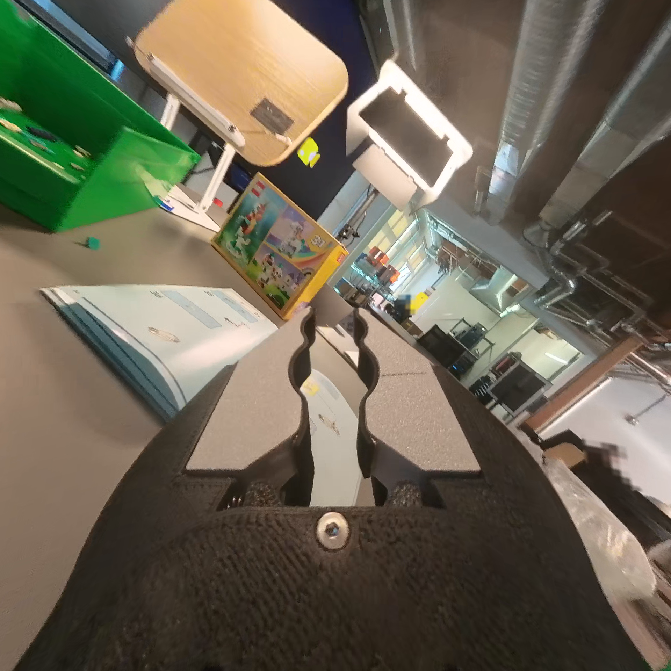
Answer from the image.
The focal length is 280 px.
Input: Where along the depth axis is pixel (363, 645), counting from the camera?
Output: Approximately 38 millimeters.
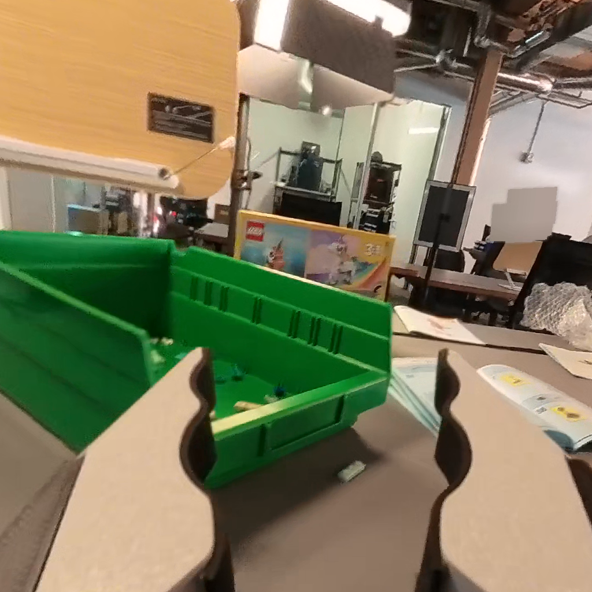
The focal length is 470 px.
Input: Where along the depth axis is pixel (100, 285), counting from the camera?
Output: Approximately 473 millimeters.
